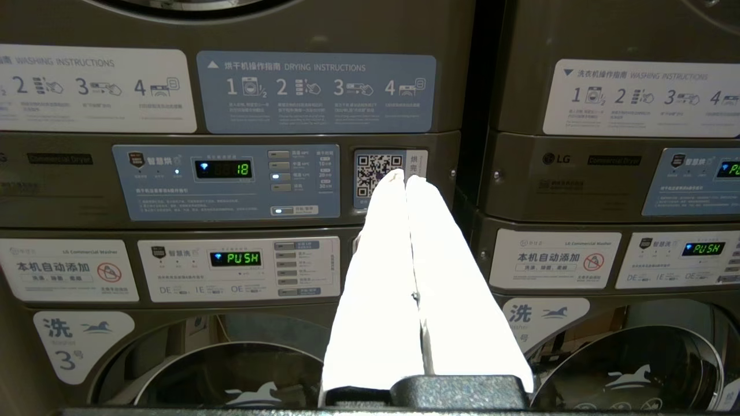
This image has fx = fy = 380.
As seen in the photo, which lies farther from the camera: the spot at (x=558, y=221) or the spot at (x=134, y=103)?
The spot at (x=558, y=221)

Give me the depth of the spot at (x=188, y=138).
Approximately 45.9 cm

How far back from the lens is the spot at (x=311, y=54)?
Approximately 43.7 cm

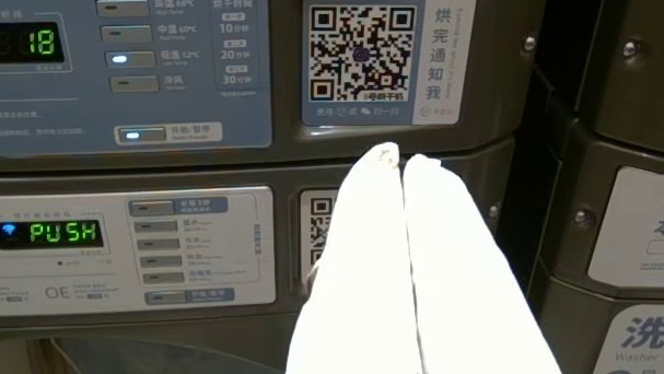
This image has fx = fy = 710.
Give me the depth of the spot at (x=176, y=214).
Approximately 46.6 cm

How far back from the lens is the spot at (x=10, y=21)?
Approximately 38.4 cm

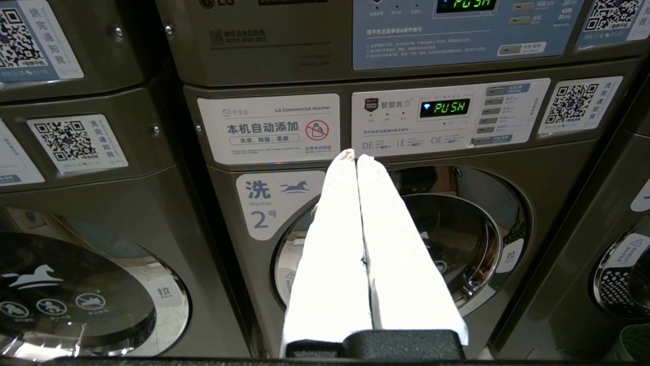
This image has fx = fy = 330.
Give me the depth of the spot at (x=490, y=117).
Approximately 47.5 cm

How far back from the lens is the spot at (x=159, y=275)?
Approximately 64.3 cm

